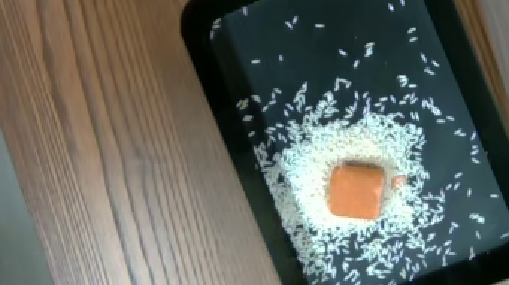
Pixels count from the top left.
Side to side, the width of the orange cube is about 1.5 inches.
